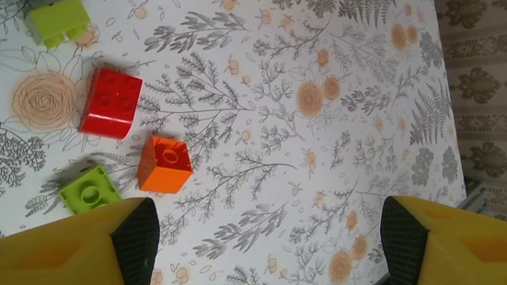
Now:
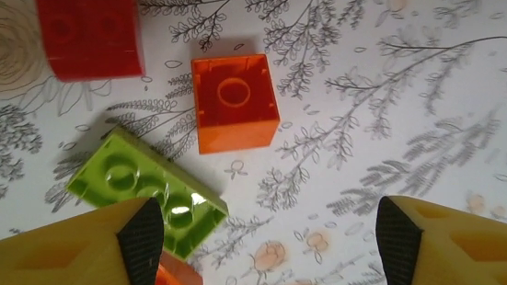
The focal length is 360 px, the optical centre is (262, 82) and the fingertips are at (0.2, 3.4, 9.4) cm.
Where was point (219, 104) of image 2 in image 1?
[163, 159]
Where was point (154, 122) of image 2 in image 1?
[114, 168]
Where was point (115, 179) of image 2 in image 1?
[85, 197]
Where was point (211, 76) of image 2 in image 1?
[158, 146]
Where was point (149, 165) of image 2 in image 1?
[108, 192]
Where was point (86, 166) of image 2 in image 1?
[70, 185]
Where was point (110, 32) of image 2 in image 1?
[124, 111]
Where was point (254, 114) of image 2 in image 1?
[180, 167]
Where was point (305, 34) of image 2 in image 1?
[202, 140]
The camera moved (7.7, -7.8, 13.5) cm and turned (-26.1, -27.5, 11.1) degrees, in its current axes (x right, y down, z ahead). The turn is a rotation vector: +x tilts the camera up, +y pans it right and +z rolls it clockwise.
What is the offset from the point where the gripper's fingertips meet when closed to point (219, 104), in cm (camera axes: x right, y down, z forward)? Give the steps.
Match in image 1: (163, 159)
Lens distortion: small
Without the rotation = (163, 159) rotated by (26.1, 27.5, -11.1) degrees = (341, -10)
Shift in x = 341 - 219 = 122 px
Pixels from centre = 341 - 262 = 79 px
Depth = (focal length × move right - pixels from centre × move ahead) / shift = (360 × 7.7 - 79 × 13.5) / 122 = (2772 - 1066.5) / 122 = 1705.5 / 122 = 14.0 cm
Right of the camera = (x - centre x) × depth / focal length = (219 - 262) × 14.0 / 360 = -1.7 cm
Down from the camera = (y - centre y) × depth / focal length = (104 - 82) × 14.0 / 360 = 0.9 cm
Offset = (right, down, depth) - fingertips = (-1.7, 0.9, 14.0) - (0.2, 3.4, 9.4) = (-1.9, -2.5, 4.6) cm
Would the fingertips close on that exact spot? no
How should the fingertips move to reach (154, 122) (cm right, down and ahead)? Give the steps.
Match in image 1: (114, 168)
Lens distortion: small
Without the rotation = (114, 168) rotated by (26.1, 27.5, -11.1) degrees = (299, 7)
Shift in x = 299 - 154 = 145 px
Pixels from centre = 299 - 262 = 37 px
Depth = (focal length × move right - pixels from centre × move ahead) / shift = (360 × 7.7 - 37 × 13.5) / 145 = (2772 - 499.5) / 145 = 2272.5 / 145 = 15.7 cm
Right of the camera = (x - centre x) × depth / focal length = (154 - 262) × 15.7 / 360 = -4.7 cm
Down from the camera = (y - centre y) × depth / focal length = (122 - 82) × 15.7 / 360 = 1.7 cm
Offset = (right, down, depth) - fingertips = (-4.7, 1.7, 15.7) - (0.2, 3.4, 9.4) = (-4.9, -1.7, 6.3) cm
Would the fingertips close on that exact spot? no
